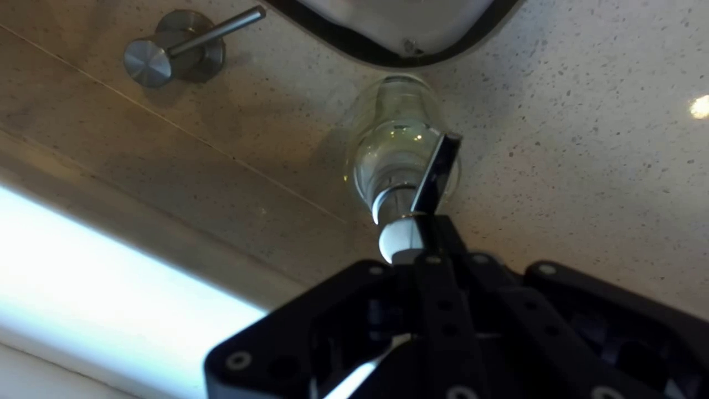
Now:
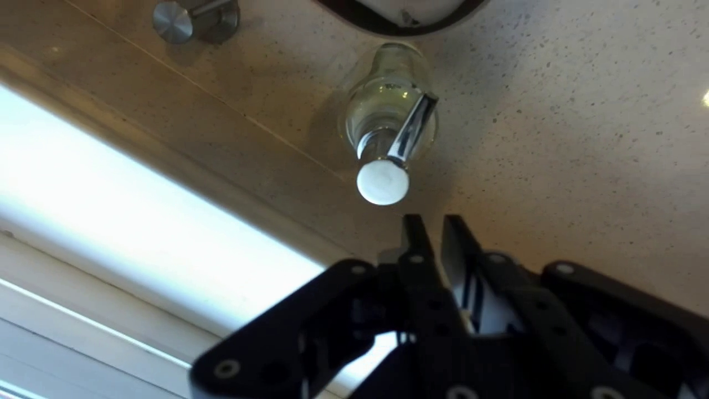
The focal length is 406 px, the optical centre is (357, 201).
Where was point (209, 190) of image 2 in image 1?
[194, 260]
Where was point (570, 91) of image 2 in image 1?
[593, 120]
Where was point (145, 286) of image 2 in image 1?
[120, 374]
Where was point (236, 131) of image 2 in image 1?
[224, 178]
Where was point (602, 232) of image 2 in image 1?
[631, 268]
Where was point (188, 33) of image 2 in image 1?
[166, 74]
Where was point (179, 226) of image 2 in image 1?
[159, 307]
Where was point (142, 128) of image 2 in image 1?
[114, 185]
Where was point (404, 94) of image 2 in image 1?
[418, 136]
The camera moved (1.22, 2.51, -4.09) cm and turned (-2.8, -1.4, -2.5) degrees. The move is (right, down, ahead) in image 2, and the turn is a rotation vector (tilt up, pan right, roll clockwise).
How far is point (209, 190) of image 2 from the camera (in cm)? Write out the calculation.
Same point in image 1: (194, 260)
Lens distortion: small
With the camera's turn undone = (194, 260) rotated by (2.8, 1.4, 2.5) degrees = (204, 233)
Parallax in y = 233 - 190 = 43 px
Pixels from centre = 233 - 201 = 32 px
Depth = (focal length · move down - pixels from centre · move ahead) / parallax = (406 · 2.51 - 32 · (-4.09)) / 43 = (1019.06 - (-130.88)) / 43 = 1149.94 / 43 = 26.7 cm
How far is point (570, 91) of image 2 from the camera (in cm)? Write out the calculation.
Same point in image 1: (593, 120)
Lens distortion: small
With the camera's turn undone = (593, 120) rotated by (2.8, 1.4, 2.5) degrees = (613, 109)
Parallax in x = 613 - 570 = 43 px
Pixels from centre = 613 - 357 = 256 px
Depth = (focal length · move right - pixels from centre · move ahead) / parallax = (406 · 1.22 - 256 · (-4.09)) / 43 = (495.32 - (-1047.04)) / 43 = 1542.36 / 43 = 35.9 cm
